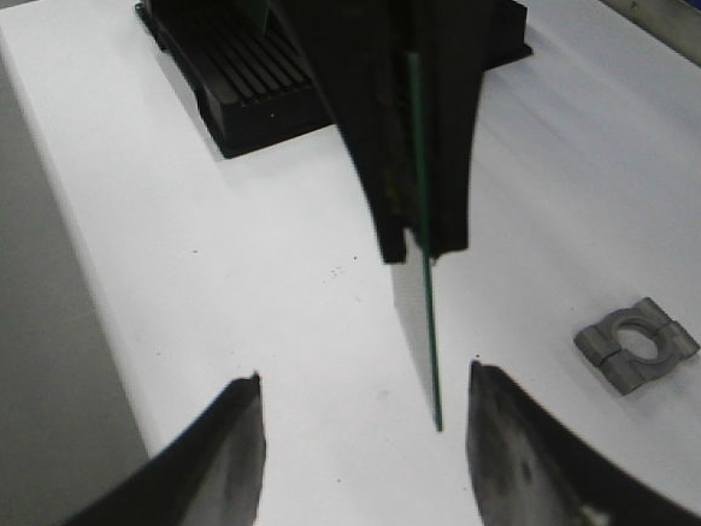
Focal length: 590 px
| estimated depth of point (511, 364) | 32 centimetres |
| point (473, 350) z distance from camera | 32 centimetres |
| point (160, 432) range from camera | 29 centimetres |
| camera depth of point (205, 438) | 9 centimetres |
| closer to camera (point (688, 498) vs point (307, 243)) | Point (688, 498) |
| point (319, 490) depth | 28 centimetres |
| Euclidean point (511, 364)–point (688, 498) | 10 centimetres |
